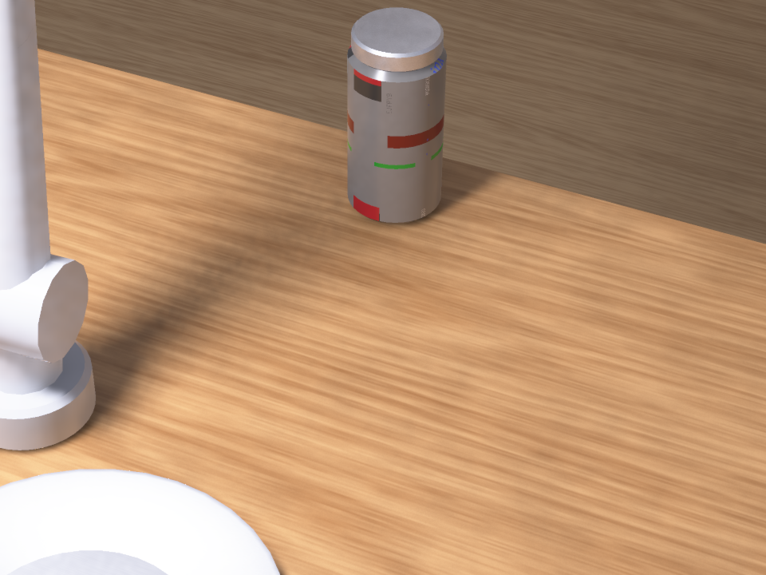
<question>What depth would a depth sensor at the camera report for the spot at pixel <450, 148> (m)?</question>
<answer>approx. 2.52 m</answer>
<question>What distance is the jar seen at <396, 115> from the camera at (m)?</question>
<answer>approx. 1.22 m</answer>
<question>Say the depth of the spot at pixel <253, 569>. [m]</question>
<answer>approx. 1.02 m</answer>
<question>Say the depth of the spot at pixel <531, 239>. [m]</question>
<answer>approx. 1.28 m</answer>
